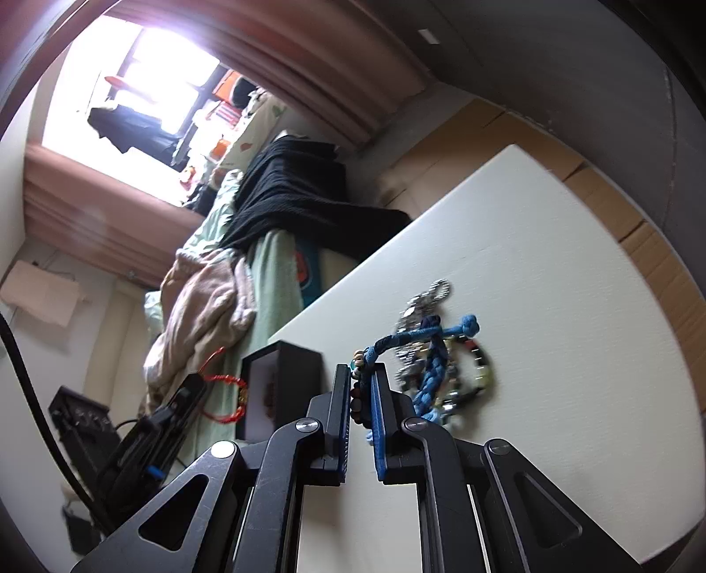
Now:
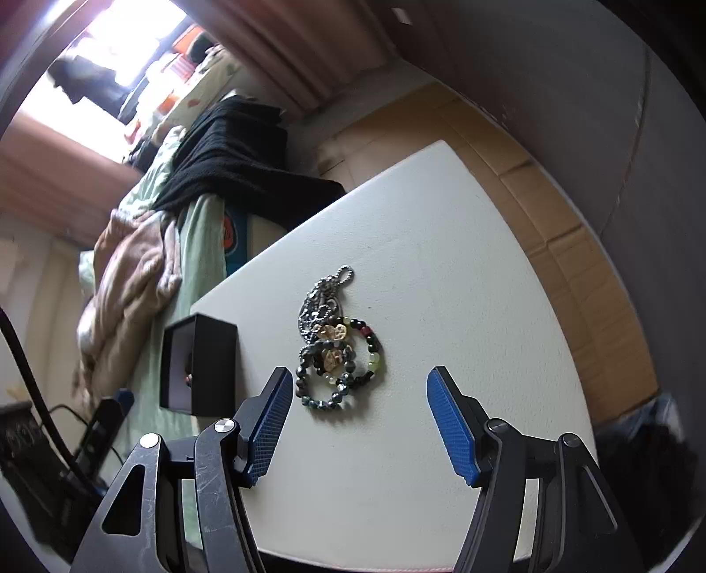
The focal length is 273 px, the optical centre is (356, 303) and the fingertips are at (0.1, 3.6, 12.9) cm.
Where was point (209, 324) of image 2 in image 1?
[293, 351]
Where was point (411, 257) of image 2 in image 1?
[507, 262]
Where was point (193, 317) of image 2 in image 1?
[274, 345]
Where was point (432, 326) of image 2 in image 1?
[540, 331]
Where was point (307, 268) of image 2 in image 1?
[397, 288]
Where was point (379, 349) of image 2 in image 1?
[487, 361]
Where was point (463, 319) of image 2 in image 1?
[570, 319]
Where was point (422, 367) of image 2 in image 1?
[534, 375]
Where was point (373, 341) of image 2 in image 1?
[481, 354]
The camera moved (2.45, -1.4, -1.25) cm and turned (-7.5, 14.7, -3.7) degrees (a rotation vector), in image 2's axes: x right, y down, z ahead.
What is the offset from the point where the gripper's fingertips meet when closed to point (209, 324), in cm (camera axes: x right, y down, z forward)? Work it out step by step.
Match in image 1: (293, 351)
Lens distortion: too large to triangulate
Depth by eye ≈ 27.6 cm
Right of the camera ≈ -16.6 cm
Down from the camera ≈ 2.3 cm
Offset = (right, down, depth) − fingertips = (-16.6, 2.3, 27.6) − (0.1, 3.6, 12.9) = (-16.7, -1.3, 14.7) cm
Between the fingers? no
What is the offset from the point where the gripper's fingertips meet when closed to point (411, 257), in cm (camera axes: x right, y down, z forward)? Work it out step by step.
Match in image 1: (507, 262)
Lens distortion: too large to triangulate
Depth by eye ≈ 21.5 cm
Right of the camera = (x − centre x) × depth ÷ focal length = (411 − 356) × 21.5 ÷ 273 = 4.3 cm
Down from the camera = (y − centre y) × depth ÷ focal length = (257 − 303) × 21.5 ÷ 273 = -3.6 cm
Offset = (right, down, depth) − fingertips = (4.3, -3.6, 21.5) − (0.1, 3.6, 12.9) = (4.2, -7.2, 8.6) cm
Between the fingers? no
